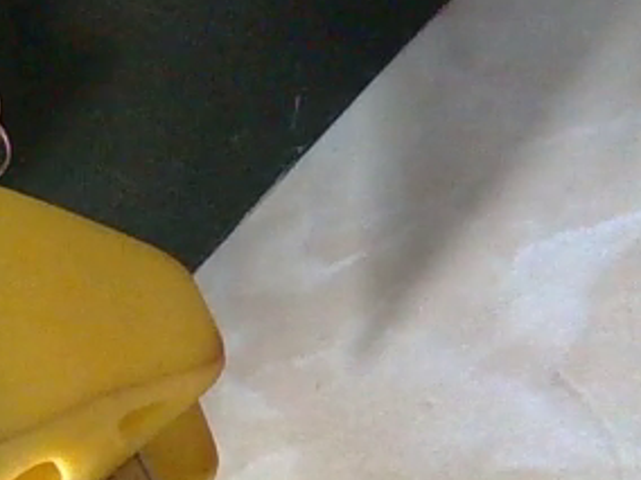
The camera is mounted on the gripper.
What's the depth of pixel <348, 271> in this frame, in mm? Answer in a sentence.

From the lens, pixel <348, 271> is about 138 millimeters away.

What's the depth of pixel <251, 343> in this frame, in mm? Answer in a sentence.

From the lens, pixel <251, 343> is about 150 millimeters away.

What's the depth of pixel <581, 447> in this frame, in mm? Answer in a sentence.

From the lens, pixel <581, 447> is about 102 millimeters away.

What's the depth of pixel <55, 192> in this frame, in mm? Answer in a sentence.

From the lens, pixel <55, 192> is about 145 millimeters away.

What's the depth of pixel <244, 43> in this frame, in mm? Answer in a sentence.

From the lens, pixel <244, 43> is about 137 millimeters away.

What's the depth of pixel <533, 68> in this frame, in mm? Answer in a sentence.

From the lens, pixel <533, 68> is about 125 millimeters away.

